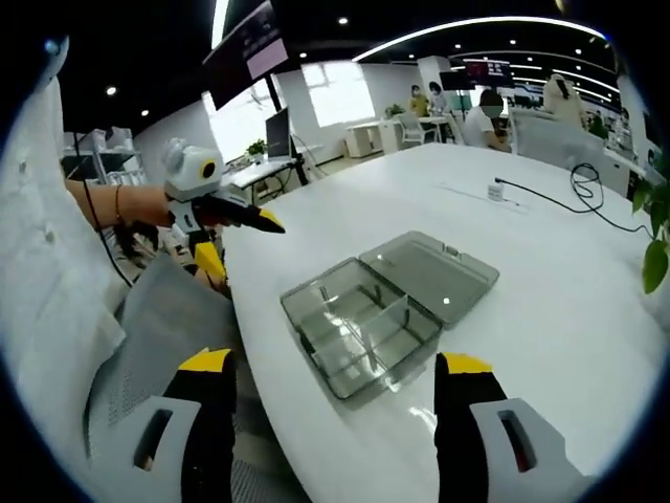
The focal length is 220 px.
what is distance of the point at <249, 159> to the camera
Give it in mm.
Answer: around 3131 mm
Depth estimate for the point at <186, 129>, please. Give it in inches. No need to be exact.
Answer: around 136 in
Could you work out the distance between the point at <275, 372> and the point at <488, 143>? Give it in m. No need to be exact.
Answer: around 2.31 m
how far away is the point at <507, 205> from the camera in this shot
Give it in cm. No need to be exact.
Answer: around 39 cm
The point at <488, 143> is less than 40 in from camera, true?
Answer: no
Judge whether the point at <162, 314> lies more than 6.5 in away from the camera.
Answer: yes
